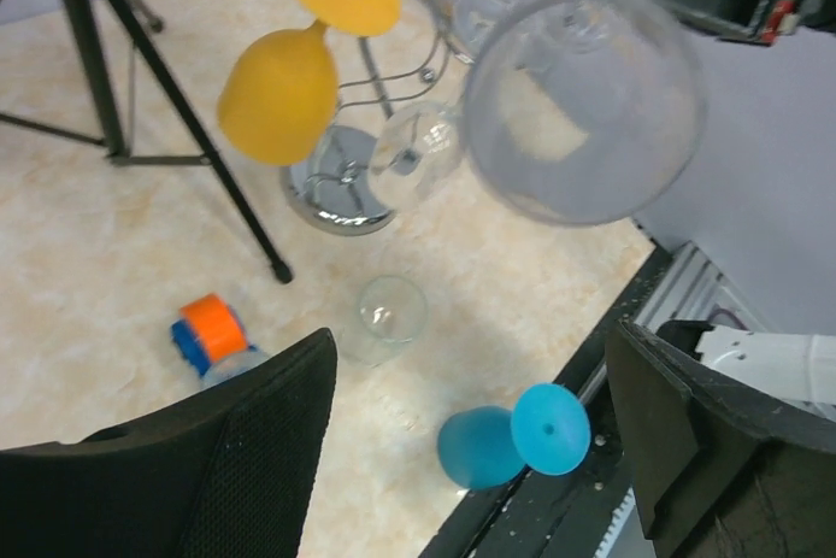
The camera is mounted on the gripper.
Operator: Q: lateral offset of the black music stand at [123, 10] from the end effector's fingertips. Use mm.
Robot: 244 mm to the left
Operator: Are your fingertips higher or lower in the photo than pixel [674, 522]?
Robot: Higher
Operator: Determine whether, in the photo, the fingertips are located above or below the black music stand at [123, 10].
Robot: Below
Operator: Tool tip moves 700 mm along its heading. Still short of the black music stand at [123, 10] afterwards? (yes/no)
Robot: No
